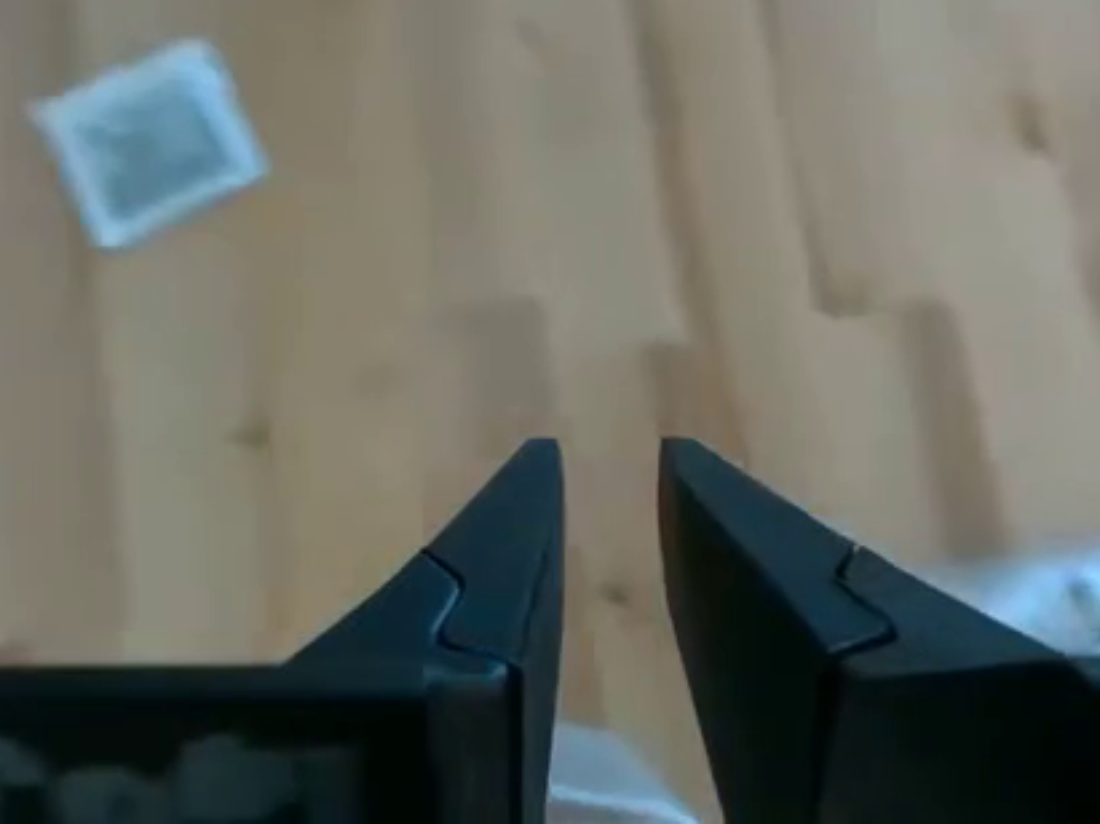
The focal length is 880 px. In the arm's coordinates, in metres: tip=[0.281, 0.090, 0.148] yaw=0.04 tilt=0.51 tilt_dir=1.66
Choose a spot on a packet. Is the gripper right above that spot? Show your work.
Packet: pixel (151, 137)
Going straight down, the gripper lands at: (596, 477)
Offset right in the image: about -0.141 m
Offset up in the image: about 0.107 m
Image right, in the arm's axes = (cos(yaw), sin(yaw)) = (cos(0.04), sin(0.04)) = (0.999, 0.040)
Image up, in the arm's axes = (-sin(yaw), cos(yaw)) = (-0.040, 0.999)
Move = offset right * image right + offset up * image up = -0.141 * (0.999, 0.040) + 0.107 * (-0.040, 0.999) = (-0.145, 0.101) m
New position = tip + move = (0.281, 0.090) + (-0.145, 0.101) = (0.136, 0.191) m
Distance to move = sqrt((-0.145)^2 + 0.101^2) = 0.177 m
Lined up (within 0.02 m)? 0.177 >= 0.02, so no
